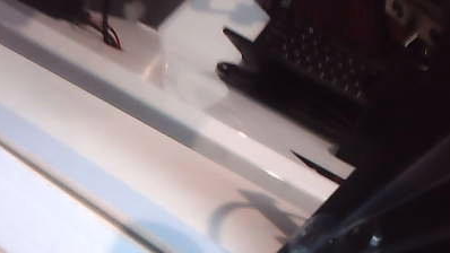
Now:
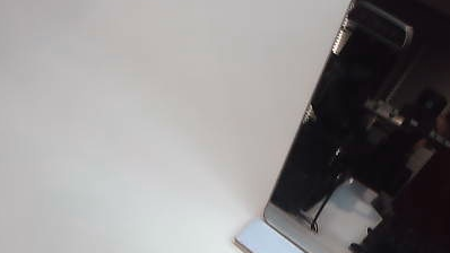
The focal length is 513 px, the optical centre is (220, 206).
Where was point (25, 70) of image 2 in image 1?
out of view
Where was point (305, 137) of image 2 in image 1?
out of view
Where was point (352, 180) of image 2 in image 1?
out of view
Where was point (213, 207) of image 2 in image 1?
out of view
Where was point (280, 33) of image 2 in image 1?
out of view
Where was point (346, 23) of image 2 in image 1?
out of view
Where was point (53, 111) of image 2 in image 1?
out of view
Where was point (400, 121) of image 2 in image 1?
out of view
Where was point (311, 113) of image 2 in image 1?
out of view
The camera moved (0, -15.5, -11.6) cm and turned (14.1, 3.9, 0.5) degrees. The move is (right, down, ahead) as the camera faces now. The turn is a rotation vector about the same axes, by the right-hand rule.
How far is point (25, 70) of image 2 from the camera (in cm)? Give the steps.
In image 1: out of view, so can't triangulate
Depth by eye ≈ 37.2 cm
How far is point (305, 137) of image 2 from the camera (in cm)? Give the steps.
In image 1: out of view, so can't triangulate
Depth by eye ≈ 26.2 cm
